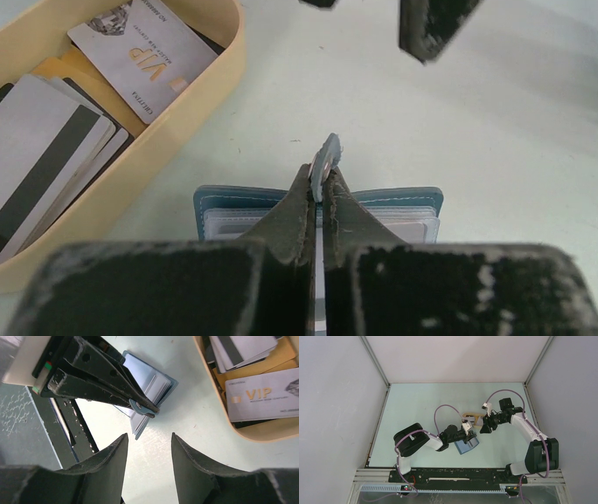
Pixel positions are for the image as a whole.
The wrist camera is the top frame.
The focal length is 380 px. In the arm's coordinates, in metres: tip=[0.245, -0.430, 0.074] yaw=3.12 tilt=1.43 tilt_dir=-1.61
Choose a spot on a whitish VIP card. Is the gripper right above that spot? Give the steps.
Whitish VIP card: pixel (141, 53)
Going straight down, the gripper lands at: (307, 221)
Offset right in the image ≈ -0.101 m
Offset up in the image ≈ 0.087 m
Image right, in the arm's axes = (cos(yaw), sin(yaw)) = (cos(3.12), sin(3.12)) = (-1.000, 0.022)
Image up, in the arm's axes = (-sin(yaw), cos(yaw)) = (-0.022, -1.000)
Move = offset right × image right + offset up × image up = -0.101 × (-1.000, 0.022) + 0.087 × (-0.022, -1.000) = (0.099, -0.089) m
Target = tip + move = (0.245, -0.430) + (0.099, -0.089) = (0.344, -0.519) m
Distance to move = √(0.099² + (-0.089)²) = 0.133 m
Lined up (within 0.02 m)? 0.133 ≥ 0.02, so no
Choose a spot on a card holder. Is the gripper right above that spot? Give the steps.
Card holder: pixel (394, 201)
Going straight down, the gripper lands at: (307, 221)
Offset right in the image ≈ 0.030 m
Offset up in the image ≈ -0.009 m, after correcting for the viewing angle (in raw pixels, the point is above the landing spot)
Image right, in the arm's axes = (cos(yaw), sin(yaw)) = (cos(3.12), sin(3.12)) = (-1.000, 0.022)
Image up, in the arm's axes = (-sin(yaw), cos(yaw)) = (-0.022, -1.000)
Move = offset right × image right + offset up × image up = 0.030 × (-1.000, 0.022) + (-0.009) × (-0.022, -1.000) = (-0.030, 0.010) m
Target = tip + move = (0.245, -0.430) + (-0.030, 0.010) = (0.215, -0.420) m
Distance to move = √((-0.030)² + 0.010²) = 0.032 m
Lined up (within 0.02 m)? 0.032 ≥ 0.02, so no
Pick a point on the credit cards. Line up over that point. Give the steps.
Credit cards: pixel (31, 144)
Going straight down, the gripper lands at: (307, 221)
Offset right in the image ≈ -0.136 m
Offset up in the image ≈ 0.023 m
Image right, in the arm's axes = (cos(yaw), sin(yaw)) = (cos(3.12), sin(3.12)) = (-1.000, 0.022)
Image up, in the arm's axes = (-sin(yaw), cos(yaw)) = (-0.022, -1.000)
Move = offset right × image right + offset up × image up = -0.136 × (-1.000, 0.022) + 0.023 × (-0.022, -1.000) = (0.135, -0.026) m
Target = tip + move = (0.245, -0.430) + (0.135, -0.026) = (0.380, -0.456) m
Distance to move = √(0.135² + (-0.026)²) = 0.137 m
Lined up already (within 0.02 m)? 0.137 ≥ 0.02, so no
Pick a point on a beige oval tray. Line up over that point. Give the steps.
Beige oval tray: pixel (231, 22)
Going straight down, the gripper lands at: (307, 221)
Offset right in the image ≈ -0.051 m
Offset up in the image ≈ 0.106 m
Image right, in the arm's axes = (cos(yaw), sin(yaw)) = (cos(3.12), sin(3.12)) = (-1.000, 0.022)
Image up, in the arm's axes = (-sin(yaw), cos(yaw)) = (-0.022, -1.000)
Move = offset right × image right + offset up × image up = -0.051 × (-1.000, 0.022) + 0.106 × (-0.022, -1.000) = (0.049, -0.107) m
Target = tip + move = (0.245, -0.430) + (0.049, -0.107) = (0.294, -0.537) m
Distance to move = √(0.049² + (-0.107)²) = 0.118 m
Lined up already (within 0.02 m)? 0.118 ≥ 0.02, so no
